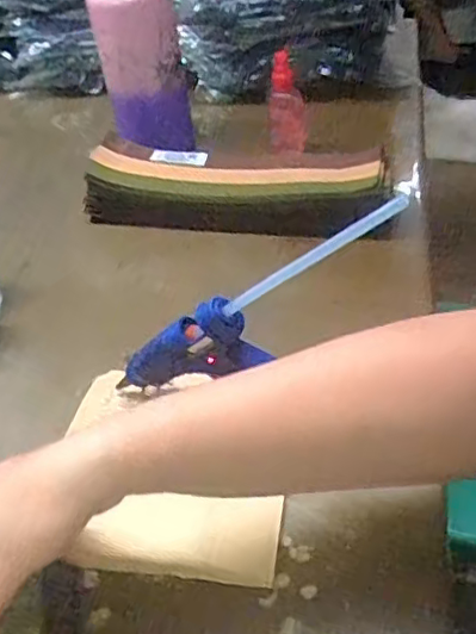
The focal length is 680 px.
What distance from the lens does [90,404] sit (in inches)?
20.50

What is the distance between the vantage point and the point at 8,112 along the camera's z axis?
1067 mm

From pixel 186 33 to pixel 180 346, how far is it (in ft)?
1.853

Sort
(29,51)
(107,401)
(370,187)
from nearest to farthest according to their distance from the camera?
1. (107,401)
2. (370,187)
3. (29,51)

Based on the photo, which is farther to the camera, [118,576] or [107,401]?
[107,401]

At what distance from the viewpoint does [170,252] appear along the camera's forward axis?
73.0cm

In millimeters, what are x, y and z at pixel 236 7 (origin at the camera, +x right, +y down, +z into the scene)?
(-2, -382, 812)

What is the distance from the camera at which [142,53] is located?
2.359 ft

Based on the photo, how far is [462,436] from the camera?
320mm

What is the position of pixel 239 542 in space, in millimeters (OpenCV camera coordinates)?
(1, 133, 413)

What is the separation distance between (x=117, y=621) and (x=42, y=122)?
0.858 metres

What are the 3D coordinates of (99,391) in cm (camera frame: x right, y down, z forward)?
(-10.6, 5.6, 52.6)

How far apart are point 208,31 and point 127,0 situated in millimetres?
181

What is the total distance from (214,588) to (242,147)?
722 mm

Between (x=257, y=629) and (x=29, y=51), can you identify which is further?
(x=29, y=51)

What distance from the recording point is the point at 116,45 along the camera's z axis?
708mm

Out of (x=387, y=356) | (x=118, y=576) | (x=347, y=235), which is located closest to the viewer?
(x=387, y=356)

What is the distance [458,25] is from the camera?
2504mm

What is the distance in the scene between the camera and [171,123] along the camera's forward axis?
0.771m

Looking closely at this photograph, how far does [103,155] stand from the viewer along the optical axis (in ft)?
2.338

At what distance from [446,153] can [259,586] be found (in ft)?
6.440

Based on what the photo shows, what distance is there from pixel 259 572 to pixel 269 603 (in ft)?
0.058

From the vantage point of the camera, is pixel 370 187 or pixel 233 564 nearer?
pixel 233 564
